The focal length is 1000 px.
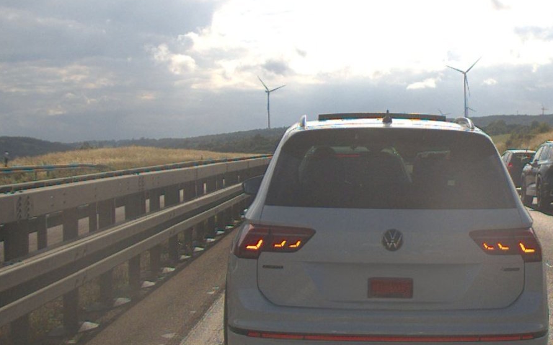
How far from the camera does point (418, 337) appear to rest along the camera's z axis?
5117 mm

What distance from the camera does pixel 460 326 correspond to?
17.1 feet

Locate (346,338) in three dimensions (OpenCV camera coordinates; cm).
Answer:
(35, 78, 497)

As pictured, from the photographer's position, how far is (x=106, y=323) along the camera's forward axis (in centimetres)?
946

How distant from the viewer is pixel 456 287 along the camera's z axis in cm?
502

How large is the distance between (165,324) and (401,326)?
12.5 ft

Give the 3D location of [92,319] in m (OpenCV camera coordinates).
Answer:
(-1.75, 1.34, 9.80)

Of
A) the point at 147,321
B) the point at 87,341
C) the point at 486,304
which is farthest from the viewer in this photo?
the point at 147,321

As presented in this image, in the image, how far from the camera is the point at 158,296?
412 inches

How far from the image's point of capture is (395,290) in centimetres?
517

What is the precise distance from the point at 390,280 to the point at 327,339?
42 centimetres

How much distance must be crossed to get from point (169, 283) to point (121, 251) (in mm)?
2721

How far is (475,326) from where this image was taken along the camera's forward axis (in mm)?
5172

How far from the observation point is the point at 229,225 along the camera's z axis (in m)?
20.5

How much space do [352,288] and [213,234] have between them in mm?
13109

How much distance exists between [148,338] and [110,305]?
2.25 meters

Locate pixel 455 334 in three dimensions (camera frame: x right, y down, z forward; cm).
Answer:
(90, 77, 496)

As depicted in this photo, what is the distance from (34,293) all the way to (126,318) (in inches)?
111

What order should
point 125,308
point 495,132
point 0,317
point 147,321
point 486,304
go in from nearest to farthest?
point 486,304 → point 495,132 → point 0,317 → point 147,321 → point 125,308

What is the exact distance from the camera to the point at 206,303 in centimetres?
975

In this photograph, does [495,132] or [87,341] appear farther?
[87,341]

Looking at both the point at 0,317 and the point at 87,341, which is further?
the point at 87,341
